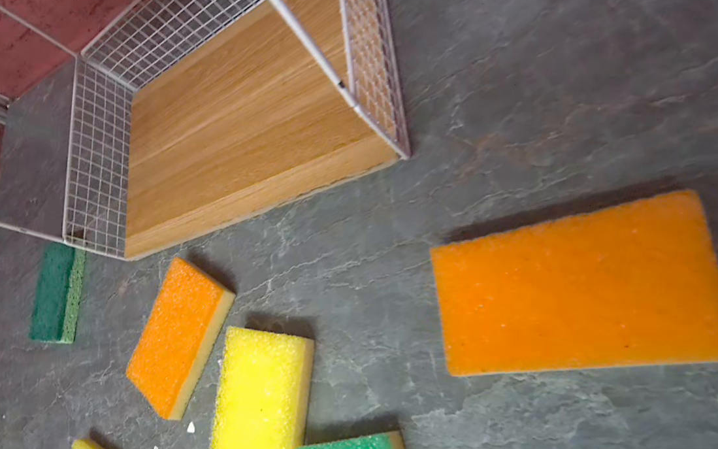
Estimate how far from the lens the surface at x=442, y=314 is. Give it in centimeters. Answer in JSON.
Answer: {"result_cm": 26.6}
How far back from the lens is the surface at x=251, y=117, in centimeters? Answer in JSON.
Answer: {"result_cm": 37.9}
In the actual world, the surface at x=62, y=8 is how far from the surface at x=430, y=211, in centimeters? Answer in JSON.
Answer: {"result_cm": 58.6}
Looking at this photo, what's the depth of the surface at x=637, y=4, in centimeters? Answer in JSON.
Answer: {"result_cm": 28.8}
How much depth separates the surface at x=430, y=211 from the surface at x=62, y=8, in centimeters? Answer in JSON.
Answer: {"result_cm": 24.7}
